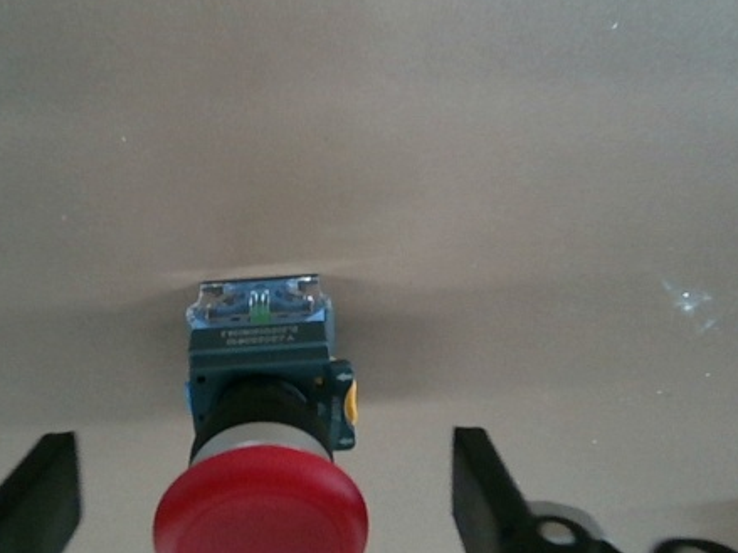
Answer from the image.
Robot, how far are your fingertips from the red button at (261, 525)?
The red button at (261, 525) is 52mm away.

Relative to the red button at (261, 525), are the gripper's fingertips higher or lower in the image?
In the image, the gripper's fingertips appear higher than the red button at (261, 525).

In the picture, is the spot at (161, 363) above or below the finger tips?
In the picture, the spot at (161, 363) is above the finger tips.

